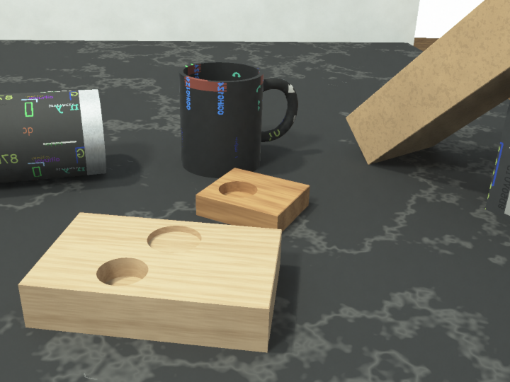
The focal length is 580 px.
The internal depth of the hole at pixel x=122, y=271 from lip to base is 12 millimeters.
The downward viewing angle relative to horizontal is 25 deg.
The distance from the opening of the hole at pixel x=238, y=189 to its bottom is 9 millimeters.
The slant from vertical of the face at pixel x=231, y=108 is 0 deg.
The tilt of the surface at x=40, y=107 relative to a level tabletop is 33 deg.
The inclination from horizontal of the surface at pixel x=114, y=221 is 0 deg.
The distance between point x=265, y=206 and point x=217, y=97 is 105 millimeters.
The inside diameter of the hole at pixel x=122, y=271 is 27 millimeters.
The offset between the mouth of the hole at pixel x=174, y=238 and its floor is 4 millimeters.
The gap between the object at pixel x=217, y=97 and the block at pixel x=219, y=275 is 126 millimeters.
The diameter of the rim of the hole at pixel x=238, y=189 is 29 millimeters.
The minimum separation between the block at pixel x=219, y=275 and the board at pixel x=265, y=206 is 36 millimeters.
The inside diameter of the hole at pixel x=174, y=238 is 32 millimeters.
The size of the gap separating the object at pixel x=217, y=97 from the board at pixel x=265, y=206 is 17 millimeters.
